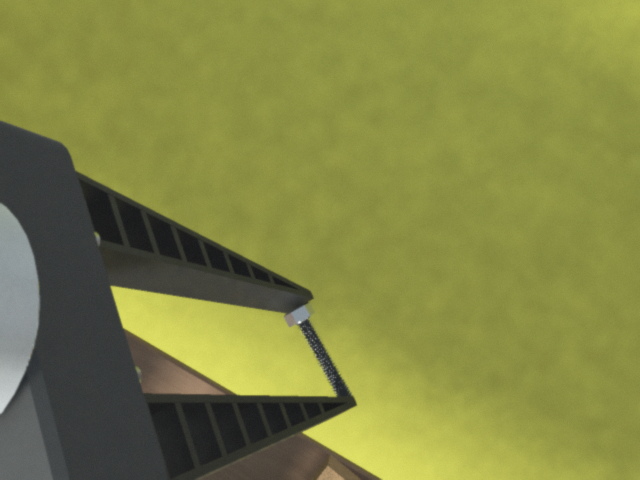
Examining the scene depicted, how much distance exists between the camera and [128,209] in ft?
0.715

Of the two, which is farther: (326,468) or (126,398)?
(326,468)

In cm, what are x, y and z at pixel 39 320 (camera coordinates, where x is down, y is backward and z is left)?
(1.5, -15.3, 5.3)

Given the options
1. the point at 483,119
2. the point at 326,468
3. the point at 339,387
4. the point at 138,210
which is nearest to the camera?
the point at 138,210

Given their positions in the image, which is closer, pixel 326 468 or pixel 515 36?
pixel 326 468

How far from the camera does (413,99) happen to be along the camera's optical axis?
1.566 metres

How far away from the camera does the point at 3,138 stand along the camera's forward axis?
172 mm

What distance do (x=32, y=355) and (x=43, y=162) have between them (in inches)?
2.00

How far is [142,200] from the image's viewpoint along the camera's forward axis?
155.5cm

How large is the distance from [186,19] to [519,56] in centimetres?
66.3

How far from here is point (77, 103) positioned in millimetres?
1591

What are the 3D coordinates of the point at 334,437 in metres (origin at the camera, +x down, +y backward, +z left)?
(0.361, -1.472, -0.027)

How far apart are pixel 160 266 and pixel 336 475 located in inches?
14.98

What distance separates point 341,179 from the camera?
5.075 ft

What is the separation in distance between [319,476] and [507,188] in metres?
1.068

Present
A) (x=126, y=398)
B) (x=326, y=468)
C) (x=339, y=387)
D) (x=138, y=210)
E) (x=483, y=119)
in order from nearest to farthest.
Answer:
(x=126, y=398) < (x=138, y=210) < (x=339, y=387) < (x=326, y=468) < (x=483, y=119)

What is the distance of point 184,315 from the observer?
59.73 inches

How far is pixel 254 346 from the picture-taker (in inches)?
59.18

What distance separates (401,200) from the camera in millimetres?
1536

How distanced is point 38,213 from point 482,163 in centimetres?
142.8

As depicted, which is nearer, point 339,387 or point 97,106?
point 339,387

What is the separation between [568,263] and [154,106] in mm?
852

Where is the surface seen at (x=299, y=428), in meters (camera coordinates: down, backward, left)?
(0.054, -0.233, 0.006)
